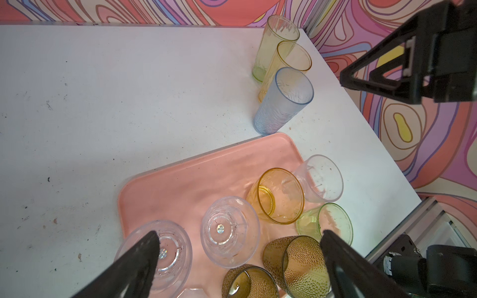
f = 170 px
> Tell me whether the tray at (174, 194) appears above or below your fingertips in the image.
above
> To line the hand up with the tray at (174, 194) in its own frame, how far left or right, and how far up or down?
left: 11.8 cm, down: 12.3 cm
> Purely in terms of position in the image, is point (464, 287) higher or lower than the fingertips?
lower
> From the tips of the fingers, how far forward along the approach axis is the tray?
about 17.3 cm
